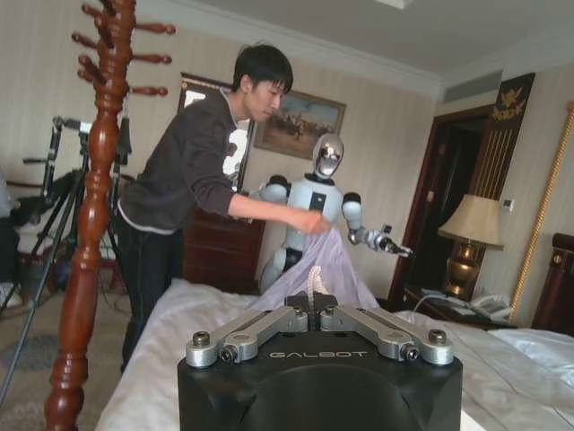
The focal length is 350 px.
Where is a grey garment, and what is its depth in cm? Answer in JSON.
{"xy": [168, 186], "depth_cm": 134.3}
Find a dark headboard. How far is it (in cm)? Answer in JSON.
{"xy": [554, 316], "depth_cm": 199.4}
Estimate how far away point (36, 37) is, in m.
2.962
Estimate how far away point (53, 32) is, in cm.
297.9
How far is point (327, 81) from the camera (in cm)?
345.7
